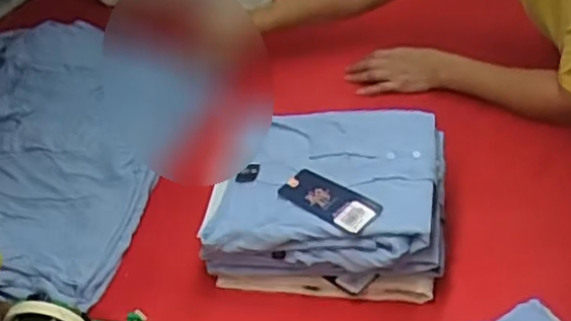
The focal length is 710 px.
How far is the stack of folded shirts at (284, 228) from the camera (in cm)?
83.6
